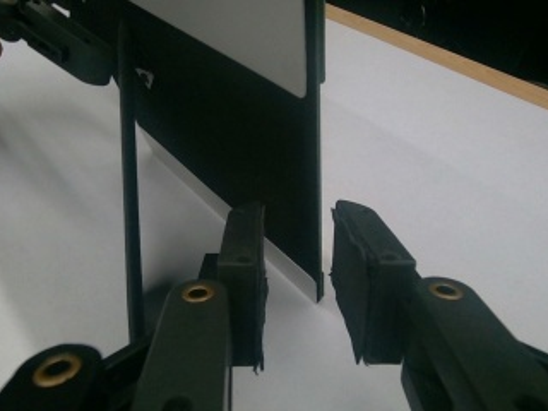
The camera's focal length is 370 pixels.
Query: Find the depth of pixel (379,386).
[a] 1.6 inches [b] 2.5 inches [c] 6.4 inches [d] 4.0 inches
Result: c
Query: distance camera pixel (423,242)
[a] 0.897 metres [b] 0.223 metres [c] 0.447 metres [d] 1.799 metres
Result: b
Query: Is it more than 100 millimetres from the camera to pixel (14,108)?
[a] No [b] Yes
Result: b
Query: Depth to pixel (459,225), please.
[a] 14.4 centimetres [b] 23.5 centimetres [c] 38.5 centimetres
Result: b
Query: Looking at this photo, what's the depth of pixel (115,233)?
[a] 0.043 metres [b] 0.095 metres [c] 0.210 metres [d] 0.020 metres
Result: c
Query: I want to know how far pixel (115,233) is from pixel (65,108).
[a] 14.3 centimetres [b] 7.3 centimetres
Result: a
